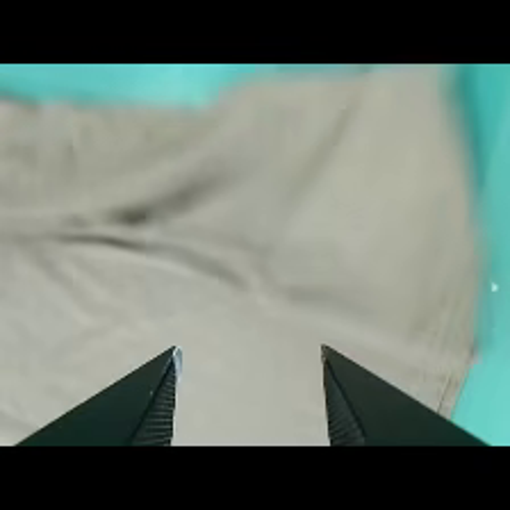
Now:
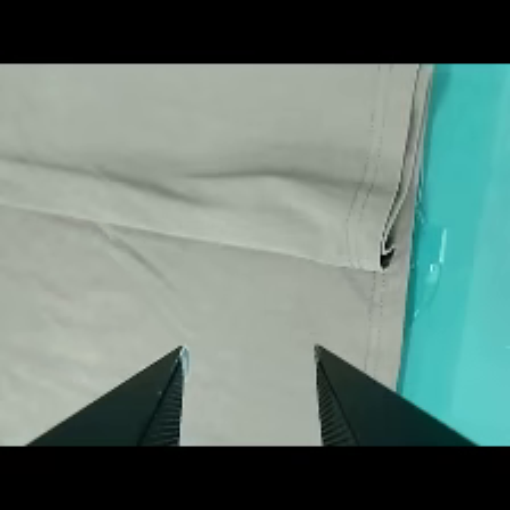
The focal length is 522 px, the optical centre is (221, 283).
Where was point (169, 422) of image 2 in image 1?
on the gripper
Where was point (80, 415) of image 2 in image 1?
on the gripper
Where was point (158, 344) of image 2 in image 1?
out of view
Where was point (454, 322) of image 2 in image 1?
out of view
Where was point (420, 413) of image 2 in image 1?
on the gripper
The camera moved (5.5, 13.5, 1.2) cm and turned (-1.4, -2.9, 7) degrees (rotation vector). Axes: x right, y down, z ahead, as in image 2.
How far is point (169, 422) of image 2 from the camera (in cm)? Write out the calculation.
In image 1: it moves with the camera, so can't triangulate
Estimated depth: about 14.6 cm
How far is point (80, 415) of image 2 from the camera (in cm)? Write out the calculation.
In image 1: it moves with the camera, so can't triangulate
Estimated depth: about 11.6 cm
